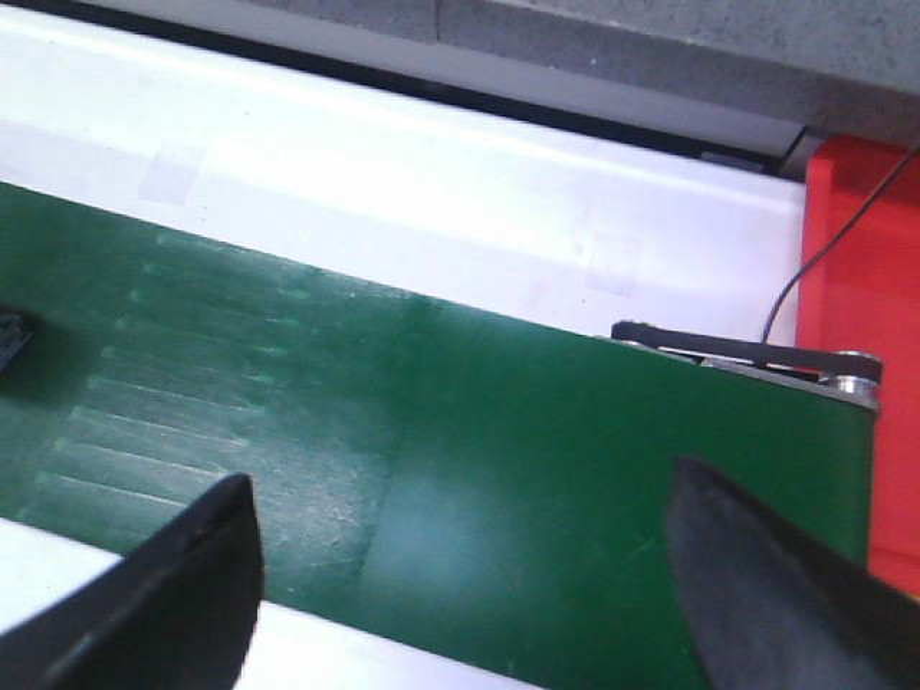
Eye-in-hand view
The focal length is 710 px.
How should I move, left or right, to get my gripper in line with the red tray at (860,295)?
Right
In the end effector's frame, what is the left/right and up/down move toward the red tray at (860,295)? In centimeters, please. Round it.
Right: 23cm, down: 5cm
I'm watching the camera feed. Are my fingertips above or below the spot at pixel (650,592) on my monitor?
Above
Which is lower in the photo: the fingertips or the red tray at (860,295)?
The fingertips
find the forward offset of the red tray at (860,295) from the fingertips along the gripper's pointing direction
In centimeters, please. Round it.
29cm
